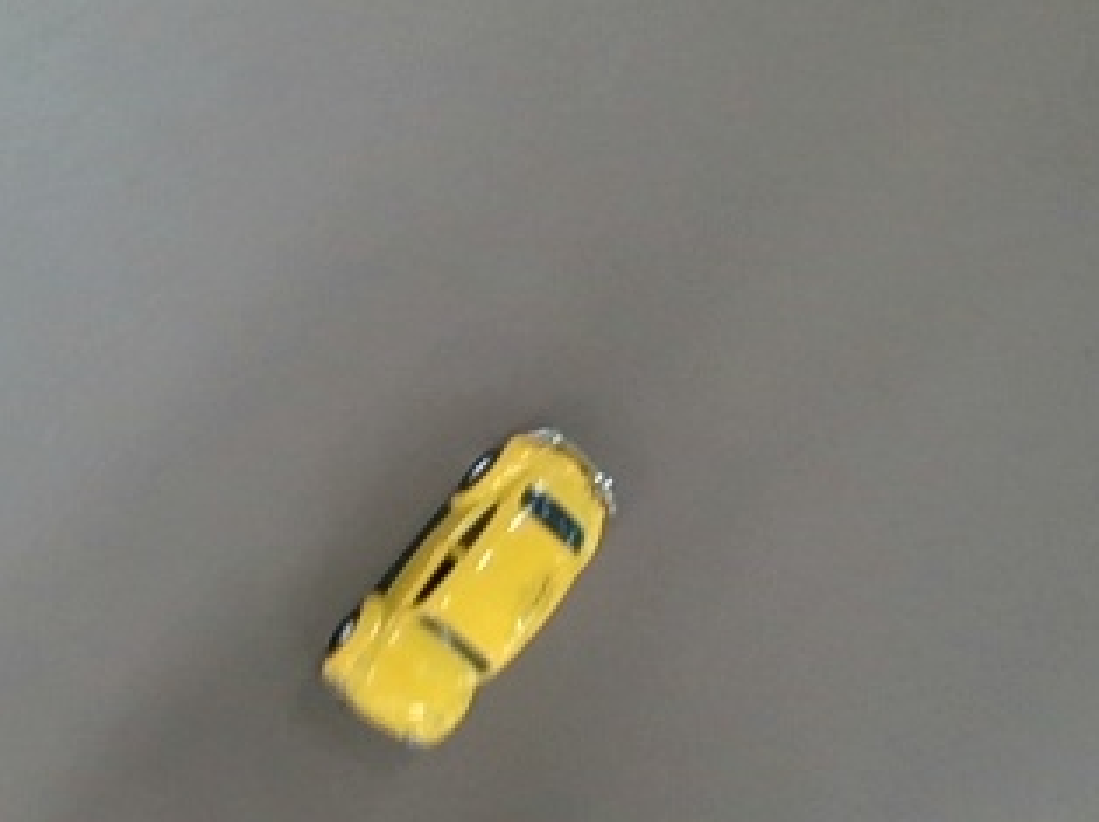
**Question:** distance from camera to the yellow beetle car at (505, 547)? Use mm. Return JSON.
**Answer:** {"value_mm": 411}

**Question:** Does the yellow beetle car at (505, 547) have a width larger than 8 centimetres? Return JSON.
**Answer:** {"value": false}

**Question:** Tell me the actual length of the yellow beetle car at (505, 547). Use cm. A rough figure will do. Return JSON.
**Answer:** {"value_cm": 11}

